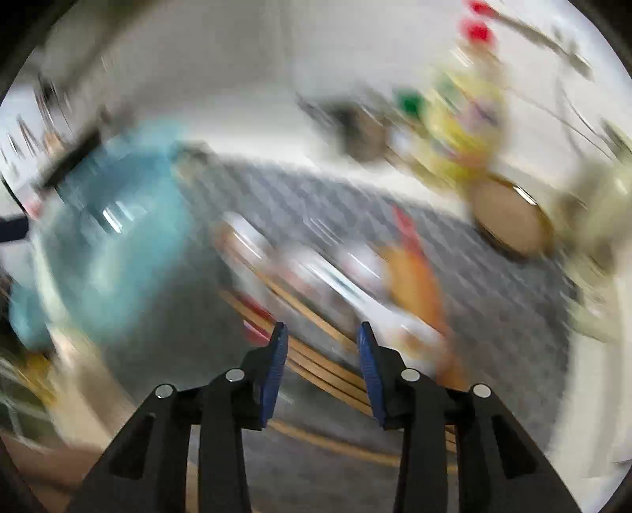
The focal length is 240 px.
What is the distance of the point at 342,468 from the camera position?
14.4 cm

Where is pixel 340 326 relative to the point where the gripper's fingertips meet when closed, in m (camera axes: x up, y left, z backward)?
(-0.013, -0.014, -0.077)

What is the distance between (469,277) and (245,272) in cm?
23.3

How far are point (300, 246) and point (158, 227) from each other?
217mm

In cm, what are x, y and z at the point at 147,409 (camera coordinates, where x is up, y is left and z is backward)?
(-4.7, 5.8, -5.5)

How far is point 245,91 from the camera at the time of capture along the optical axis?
13.62 inches

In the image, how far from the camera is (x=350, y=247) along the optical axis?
24.8 cm

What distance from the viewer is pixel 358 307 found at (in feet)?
0.70

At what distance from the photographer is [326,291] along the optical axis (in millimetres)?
224

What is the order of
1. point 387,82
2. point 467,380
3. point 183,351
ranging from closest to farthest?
point 467,380 → point 183,351 → point 387,82

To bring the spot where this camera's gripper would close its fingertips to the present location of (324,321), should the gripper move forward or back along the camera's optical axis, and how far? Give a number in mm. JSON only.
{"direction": "forward", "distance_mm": 81}

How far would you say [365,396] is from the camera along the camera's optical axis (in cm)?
17.4

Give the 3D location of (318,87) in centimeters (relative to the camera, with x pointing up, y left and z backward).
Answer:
(28.9, 0.7, -30.5)

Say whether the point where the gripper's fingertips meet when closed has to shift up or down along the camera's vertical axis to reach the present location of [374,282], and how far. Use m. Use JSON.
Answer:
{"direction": "up", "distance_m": 0.024}

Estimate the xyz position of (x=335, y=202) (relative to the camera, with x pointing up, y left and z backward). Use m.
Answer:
(0.080, -0.016, -0.280)

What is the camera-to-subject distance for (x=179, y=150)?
1.321ft

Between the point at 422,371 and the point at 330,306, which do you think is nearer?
the point at 422,371

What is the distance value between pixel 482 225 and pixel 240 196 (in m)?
0.29

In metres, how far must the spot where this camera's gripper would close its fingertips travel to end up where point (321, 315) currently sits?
0.08

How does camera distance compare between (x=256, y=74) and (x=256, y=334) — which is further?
(x=256, y=74)

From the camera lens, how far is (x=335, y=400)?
0.17m

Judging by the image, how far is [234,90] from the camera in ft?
1.15

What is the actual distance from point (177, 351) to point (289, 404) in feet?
0.40

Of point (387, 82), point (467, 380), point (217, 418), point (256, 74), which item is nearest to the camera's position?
point (217, 418)

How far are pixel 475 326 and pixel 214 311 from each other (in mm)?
254

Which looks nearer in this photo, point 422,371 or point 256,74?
point 422,371

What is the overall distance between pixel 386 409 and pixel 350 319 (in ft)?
0.47
